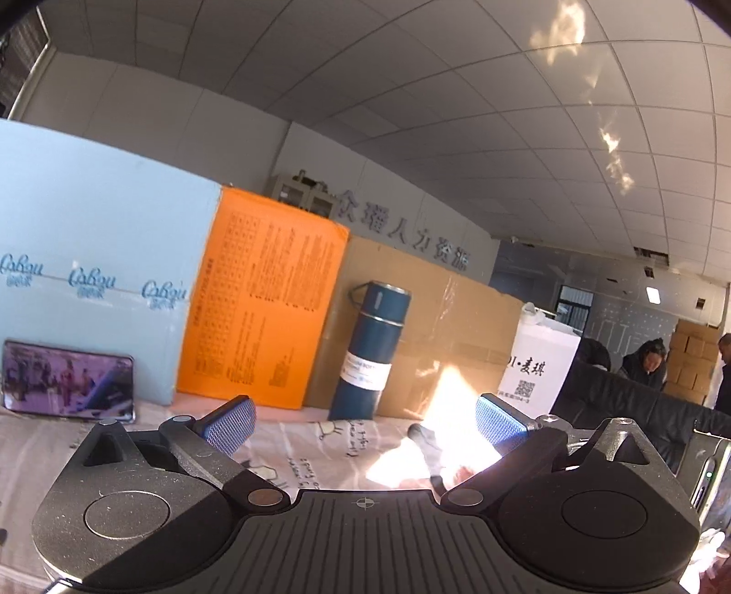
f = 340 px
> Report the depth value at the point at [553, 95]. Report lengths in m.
1.81 meters
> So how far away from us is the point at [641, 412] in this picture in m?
1.21 meters
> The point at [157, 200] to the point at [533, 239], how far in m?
6.17 meters
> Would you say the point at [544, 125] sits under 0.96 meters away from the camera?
no
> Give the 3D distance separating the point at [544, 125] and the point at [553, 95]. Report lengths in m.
0.45 meters
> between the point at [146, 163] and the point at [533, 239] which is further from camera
the point at [533, 239]
